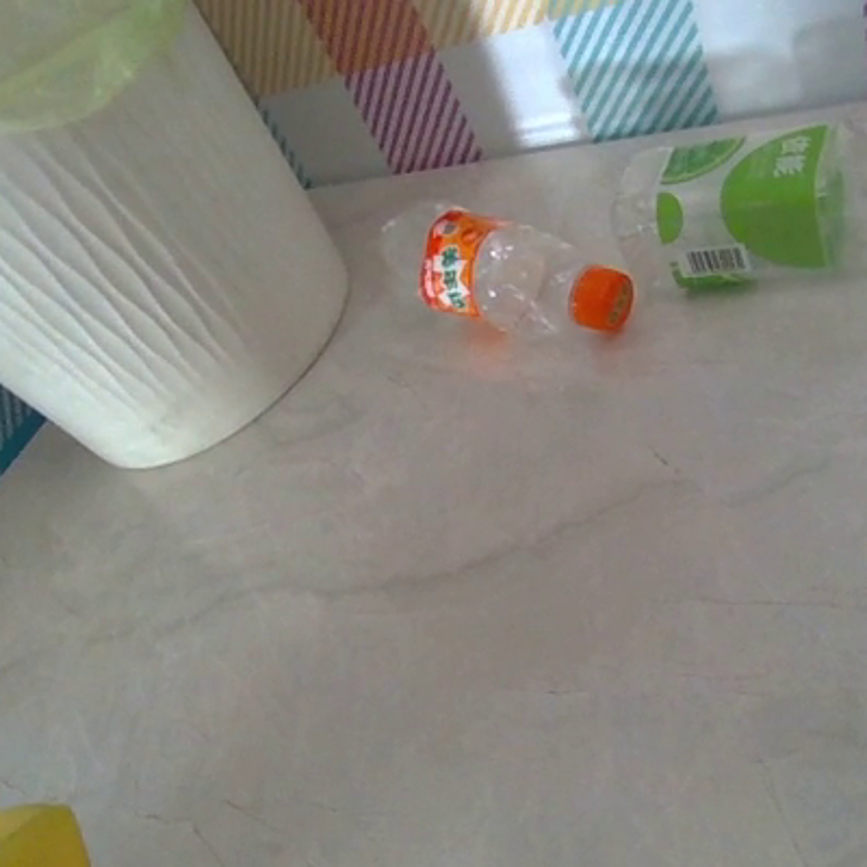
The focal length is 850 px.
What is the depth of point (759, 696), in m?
0.294
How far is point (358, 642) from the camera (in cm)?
38.7
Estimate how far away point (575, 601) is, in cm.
35.1
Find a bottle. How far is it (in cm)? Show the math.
Location: (458, 261)
Opposite edges: (490, 322), (520, 227)
Apparent span = sqrt((520 - 490)^2 + (322 - 227)^2) = 100 px
Physical span: about 5.0 cm
Depth = focal length * physical span / apparent span = 850 * 5.0 / 100 = 42.5 cm
